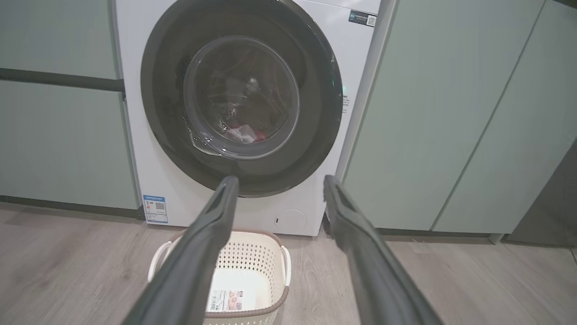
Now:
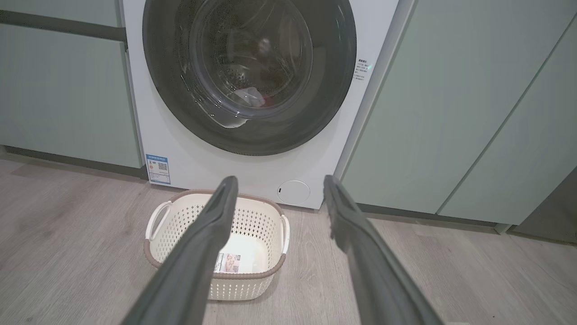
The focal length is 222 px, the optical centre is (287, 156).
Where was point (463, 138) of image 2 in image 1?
[445, 156]
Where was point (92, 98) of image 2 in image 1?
[90, 144]
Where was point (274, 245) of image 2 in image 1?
[276, 278]
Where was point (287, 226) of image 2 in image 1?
[287, 257]
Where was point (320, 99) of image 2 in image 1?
[308, 131]
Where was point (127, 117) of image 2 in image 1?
[124, 160]
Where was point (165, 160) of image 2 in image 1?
[162, 199]
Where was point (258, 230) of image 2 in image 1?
[259, 263]
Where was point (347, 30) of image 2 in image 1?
[328, 71]
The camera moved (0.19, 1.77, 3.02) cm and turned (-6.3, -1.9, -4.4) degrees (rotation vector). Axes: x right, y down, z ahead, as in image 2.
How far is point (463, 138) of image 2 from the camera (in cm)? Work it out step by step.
Same point in image 1: (445, 156)
Lens distortion: small
Without the rotation = (445, 156) rotated by (6.3, 1.9, 4.4) degrees = (457, 144)
Parallax in x = 457 − 463 = -6 px, too small to triangulate
Depth ≈ 65.8 cm
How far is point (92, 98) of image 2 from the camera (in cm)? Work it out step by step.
Same point in image 1: (90, 144)
Lens distortion: too large to triangulate
Depth ≈ 59.6 cm
